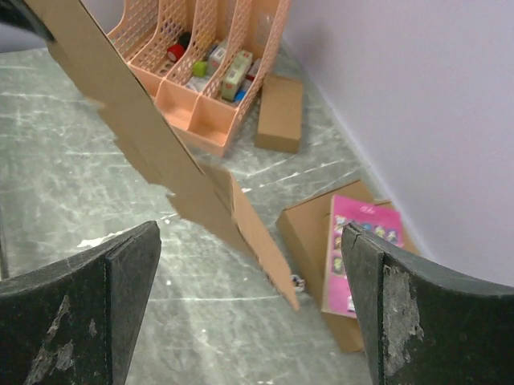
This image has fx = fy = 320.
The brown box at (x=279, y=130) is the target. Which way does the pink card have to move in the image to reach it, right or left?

left

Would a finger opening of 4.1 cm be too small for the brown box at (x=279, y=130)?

Yes

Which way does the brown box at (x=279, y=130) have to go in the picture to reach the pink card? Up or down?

down

